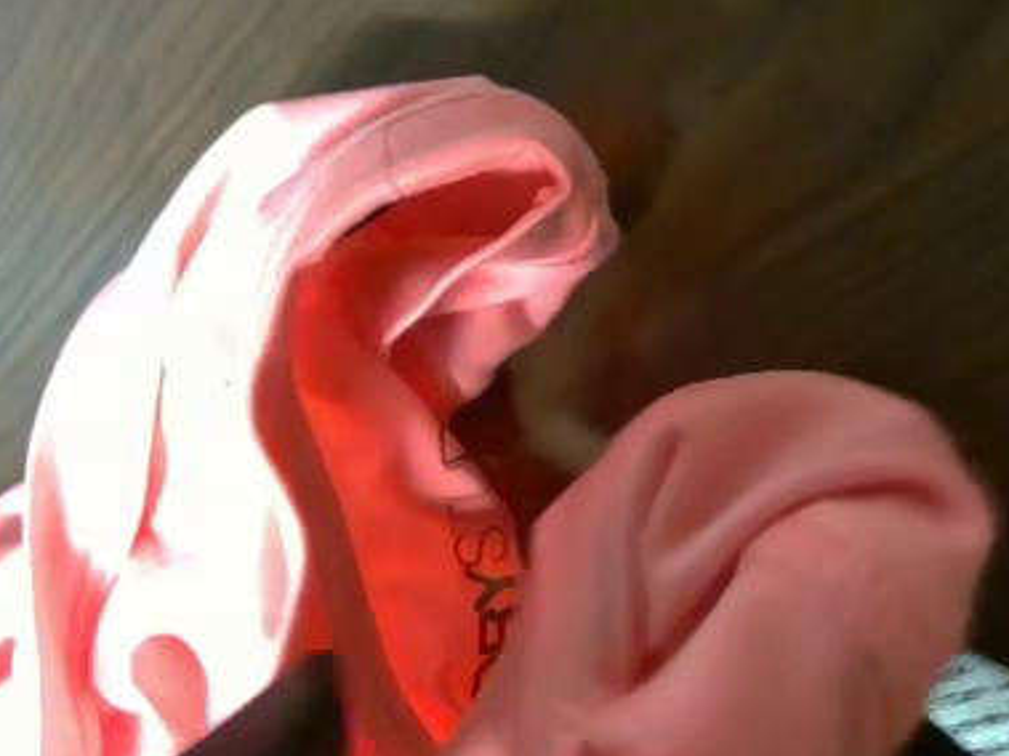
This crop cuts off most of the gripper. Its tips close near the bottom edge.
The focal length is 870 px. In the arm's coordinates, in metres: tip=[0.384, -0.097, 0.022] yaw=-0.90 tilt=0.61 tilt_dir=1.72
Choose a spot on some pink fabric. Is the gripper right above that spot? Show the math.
Pink fabric: pixel (733, 685)
Where the gripper would land: (578, 723)
Gap right in the picture ≈ 0.021 m
Gap up in the picture ≈ 0.013 m
Picture right, in the arm's axes = (cos(yaw), sin(yaw)) = (cos(-0.90), sin(-0.90)) = (0.622, -0.783)
Picture up, in the arm's axes = (-sin(yaw), cos(yaw)) = (0.783, 0.622)
Move = gap right · picture right + gap up · picture up = 0.021 · (0.622, -0.783) + 0.013 · (0.783, 0.622) = (0.023, -0.008) m
Target = tip + move = (0.384, -0.097) + (0.023, -0.008) = (0.407, -0.105) m
Length of the move = √(0.023² + (-0.008)²) = 0.024 m
Lined up (within 0.02 m)? 0.024 ≥ 0.02, so no
